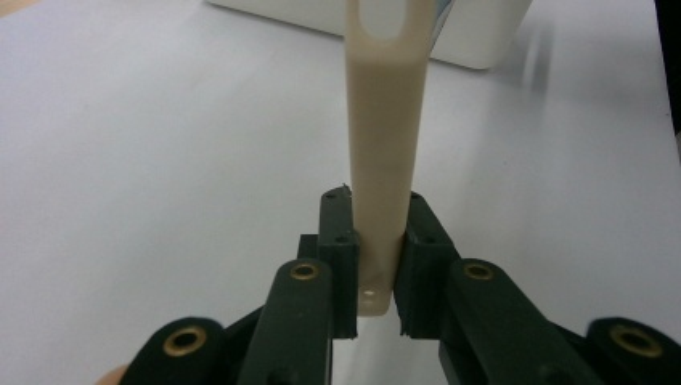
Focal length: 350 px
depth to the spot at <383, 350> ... 14.4cm.
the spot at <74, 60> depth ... 25.8cm.
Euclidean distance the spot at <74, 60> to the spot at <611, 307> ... 36.9cm.
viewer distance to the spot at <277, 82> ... 25.2cm.
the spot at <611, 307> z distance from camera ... 15.7cm.
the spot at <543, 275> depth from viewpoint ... 16.6cm.
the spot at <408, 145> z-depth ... 6.7cm.
